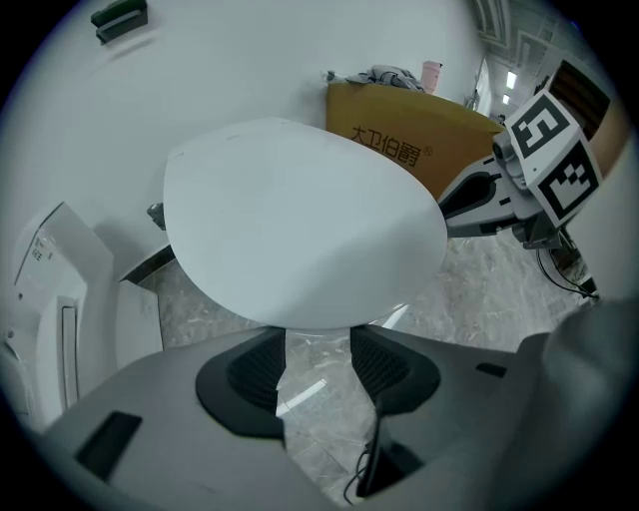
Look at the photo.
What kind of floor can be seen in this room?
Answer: A shiny, grey marble-look floor
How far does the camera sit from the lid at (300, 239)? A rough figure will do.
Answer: It's 11 centimetres away.
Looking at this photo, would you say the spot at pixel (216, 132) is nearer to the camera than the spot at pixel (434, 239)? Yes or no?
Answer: no
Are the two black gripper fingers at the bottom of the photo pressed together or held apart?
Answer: They are held apart, with a gap between them.
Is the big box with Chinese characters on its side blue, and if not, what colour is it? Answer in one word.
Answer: Brown
